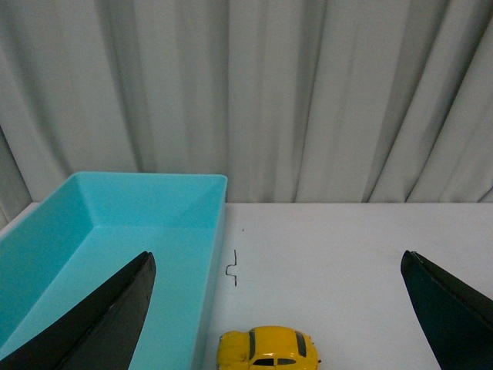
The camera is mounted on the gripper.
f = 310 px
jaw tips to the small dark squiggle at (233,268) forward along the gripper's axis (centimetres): 25.1
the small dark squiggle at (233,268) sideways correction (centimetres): 2.6 left
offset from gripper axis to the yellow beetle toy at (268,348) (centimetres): 1.3 right, 21.4 down
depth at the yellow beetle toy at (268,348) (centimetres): 29.7
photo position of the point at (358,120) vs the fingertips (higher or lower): higher
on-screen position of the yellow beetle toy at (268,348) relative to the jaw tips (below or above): below
